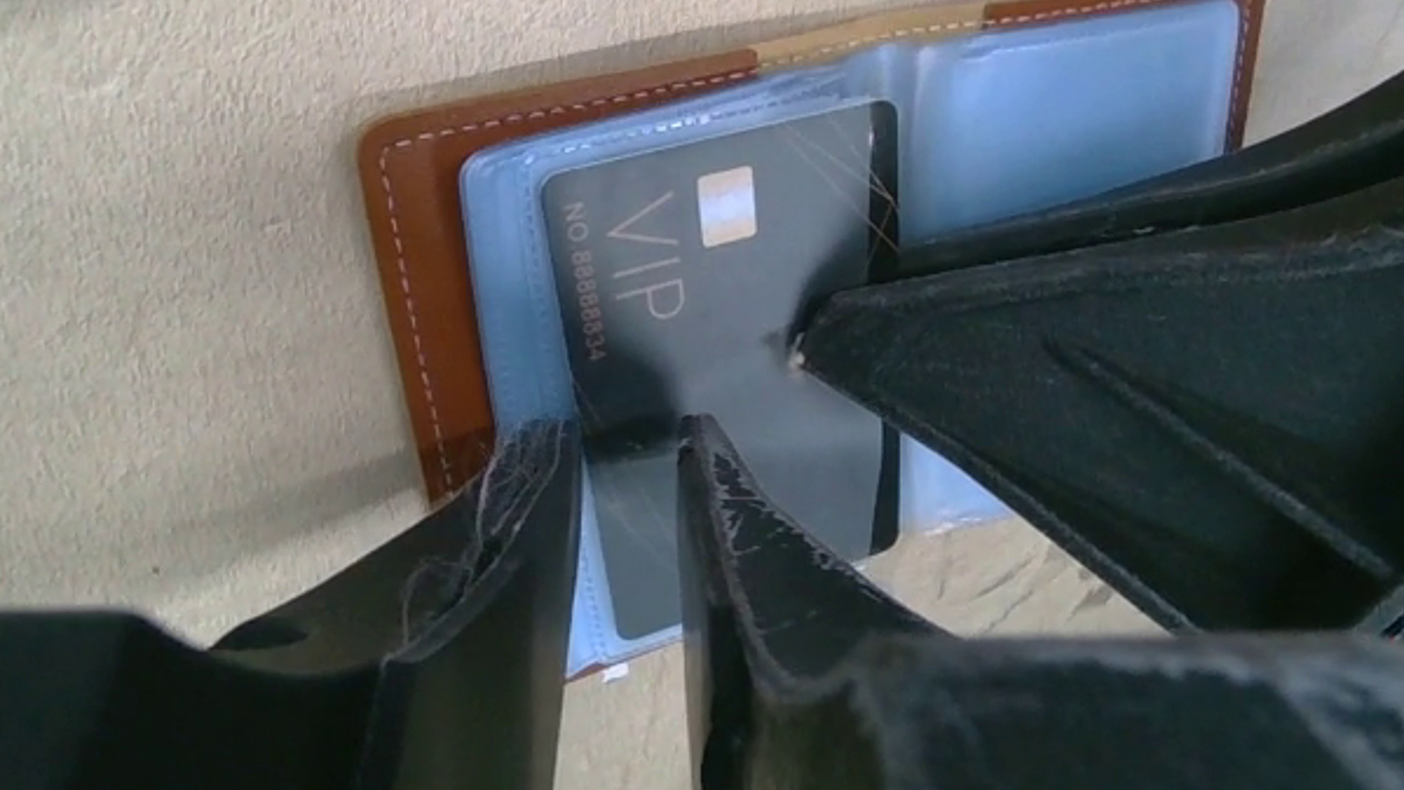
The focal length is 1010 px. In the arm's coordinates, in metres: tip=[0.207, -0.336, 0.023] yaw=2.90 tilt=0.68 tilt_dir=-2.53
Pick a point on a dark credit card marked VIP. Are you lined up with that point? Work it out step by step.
Dark credit card marked VIP: pixel (725, 270)
Going straight down, the gripper lands at: (606, 417)
Gap right in the image: about 0.018 m
Gap up in the image: about 0.022 m
Image right, in the arm's axes = (cos(yaw), sin(yaw)) = (cos(2.90), sin(2.90)) = (-0.971, 0.239)
Image up, in the arm's axes = (-sin(yaw), cos(yaw)) = (-0.239, -0.971)
Move = gap right * image right + gap up * image up = 0.018 * (-0.971, 0.239) + 0.022 * (-0.239, -0.971) = (-0.023, -0.017) m
Target = tip + move = (0.207, -0.336) + (-0.023, -0.017) = (0.184, -0.353) m
Distance to move = sqrt((-0.023)^2 + (-0.017)^2) = 0.029 m
Lined up (within 0.02 m)? 0.029 >= 0.02, so no
